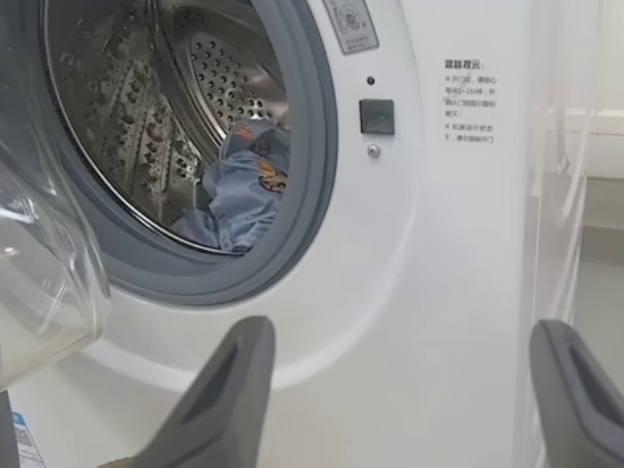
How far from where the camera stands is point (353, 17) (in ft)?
1.320

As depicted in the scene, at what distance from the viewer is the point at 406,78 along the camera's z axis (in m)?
0.399

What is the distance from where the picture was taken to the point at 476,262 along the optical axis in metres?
0.410

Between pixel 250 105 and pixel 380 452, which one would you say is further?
pixel 250 105

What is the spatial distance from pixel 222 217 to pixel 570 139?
0.335 m

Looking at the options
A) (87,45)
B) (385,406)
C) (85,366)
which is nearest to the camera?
(385,406)

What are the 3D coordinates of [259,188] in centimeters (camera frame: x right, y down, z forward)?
(-5.0, -4.3, 62.7)

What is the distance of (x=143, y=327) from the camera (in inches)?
24.15

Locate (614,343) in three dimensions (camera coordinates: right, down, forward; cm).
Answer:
(47.4, 17.0, 97.3)

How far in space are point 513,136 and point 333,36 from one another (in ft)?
0.426

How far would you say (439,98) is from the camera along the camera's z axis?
37.8 cm

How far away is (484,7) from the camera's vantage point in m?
0.348

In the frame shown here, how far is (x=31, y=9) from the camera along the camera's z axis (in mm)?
597

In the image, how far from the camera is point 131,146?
2.813 ft

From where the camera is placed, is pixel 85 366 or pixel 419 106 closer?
pixel 419 106

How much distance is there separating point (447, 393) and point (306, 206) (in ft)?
0.562

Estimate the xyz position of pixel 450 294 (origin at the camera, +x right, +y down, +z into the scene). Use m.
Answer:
(0.092, 0.040, 0.429)

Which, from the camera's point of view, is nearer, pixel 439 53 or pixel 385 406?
pixel 439 53

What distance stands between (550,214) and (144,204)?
429mm

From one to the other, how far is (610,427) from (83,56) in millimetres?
808

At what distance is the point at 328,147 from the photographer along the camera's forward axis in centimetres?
45.0

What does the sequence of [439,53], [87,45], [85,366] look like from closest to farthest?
[439,53] < [85,366] < [87,45]

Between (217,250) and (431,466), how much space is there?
0.297m
